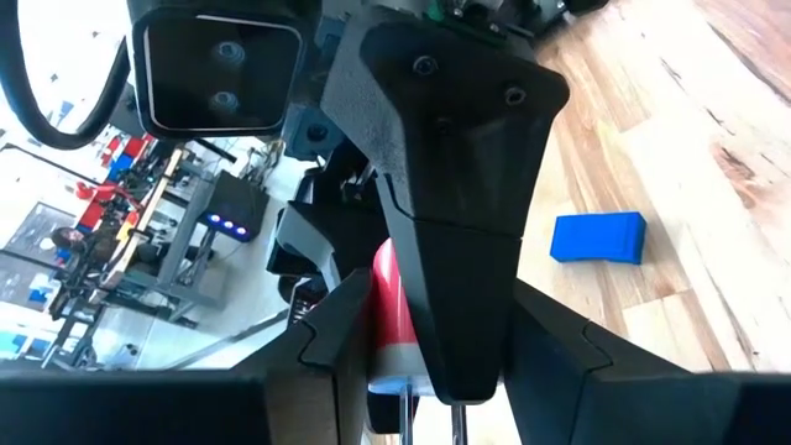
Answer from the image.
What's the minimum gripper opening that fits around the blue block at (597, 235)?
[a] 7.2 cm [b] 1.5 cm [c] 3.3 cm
c
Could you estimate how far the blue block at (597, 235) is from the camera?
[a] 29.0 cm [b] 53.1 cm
a
